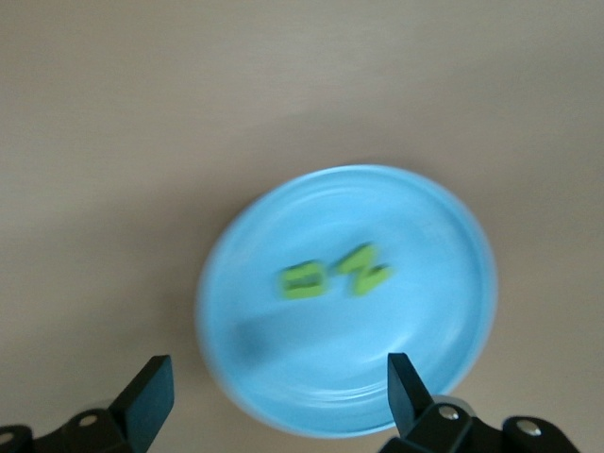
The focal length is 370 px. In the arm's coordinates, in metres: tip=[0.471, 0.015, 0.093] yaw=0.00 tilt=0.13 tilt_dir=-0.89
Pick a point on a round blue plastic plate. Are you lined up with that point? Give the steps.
Round blue plastic plate: at (296, 343)
Spot straight below the gripper: (276, 285)
Gap right in the image ≈ 0.014 m
Gap up in the image ≈ -0.046 m
Image right, in the arm's axes = (cos(yaw), sin(yaw)) = (cos(0.00), sin(0.00)) = (1.000, 0.000)
Image up, in the arm's axes = (-sin(yaw), cos(yaw)) = (0.000, 1.000)
Move = gap right · image right + gap up · image up = 0.014 · (1.000, 0.000) + (-0.046) · (0.000, 1.000) = (0.014, -0.046) m
Target = tip + move = (0.471, 0.015) + (0.014, -0.046) = (0.485, -0.031) m
Distance to move = √(0.014² + (-0.046)²) = 0.048 m
Lined up (within 0.02 m)? 0.048 ≥ 0.02, so no
